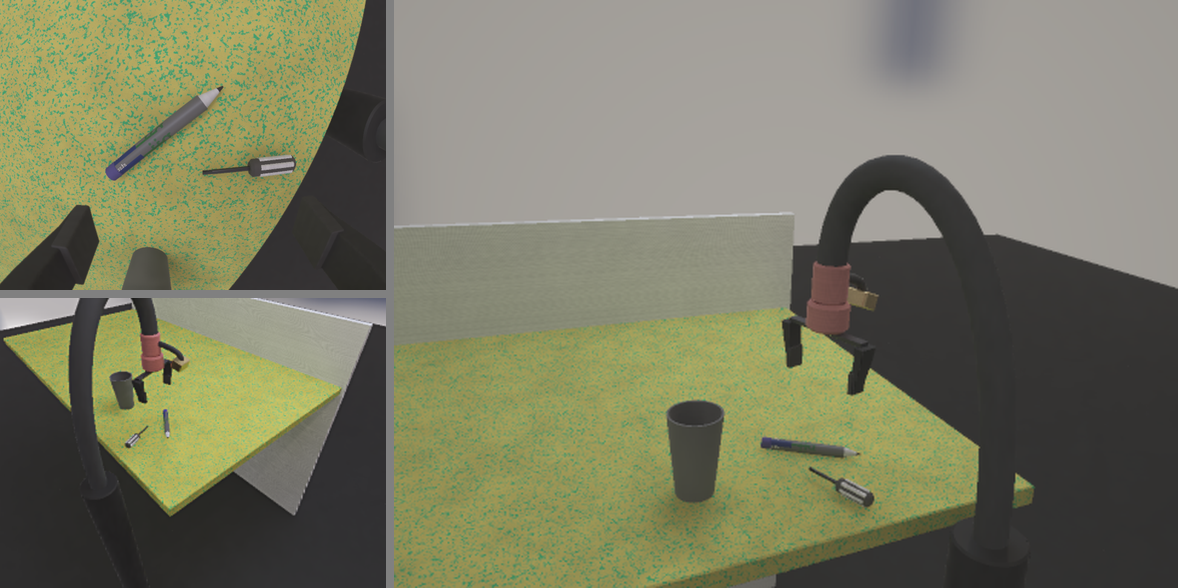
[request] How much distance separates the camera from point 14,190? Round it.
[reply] 23 centimetres
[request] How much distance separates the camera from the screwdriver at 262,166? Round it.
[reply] 22 centimetres
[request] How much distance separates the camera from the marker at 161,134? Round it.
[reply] 21 centimetres
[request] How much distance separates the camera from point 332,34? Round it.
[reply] 20 centimetres
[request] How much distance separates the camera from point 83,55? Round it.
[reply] 19 centimetres
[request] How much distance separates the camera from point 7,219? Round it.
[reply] 25 centimetres
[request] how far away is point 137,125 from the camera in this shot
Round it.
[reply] 22 centimetres
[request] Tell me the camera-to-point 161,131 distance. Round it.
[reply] 20 centimetres
